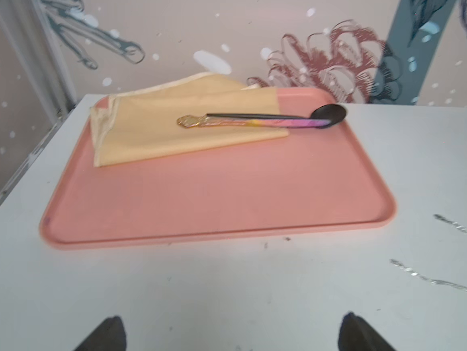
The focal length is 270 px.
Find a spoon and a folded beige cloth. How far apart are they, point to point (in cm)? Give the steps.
Spoon: at (264, 120), depth ≈ 40.1 cm
Folded beige cloth: at (181, 139), depth ≈ 37.0 cm
Gap across the image ≈ 12.1 cm
Depth gap = 40.1 - 37.0 = 3.1 cm
Distance = sqrt(gap across the image^2 + depth gap^2) = sqrt(12.1^2 + 3.1^2) = 12.5 cm
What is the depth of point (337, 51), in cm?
44.1
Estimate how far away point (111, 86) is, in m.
0.48
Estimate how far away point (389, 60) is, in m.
0.45
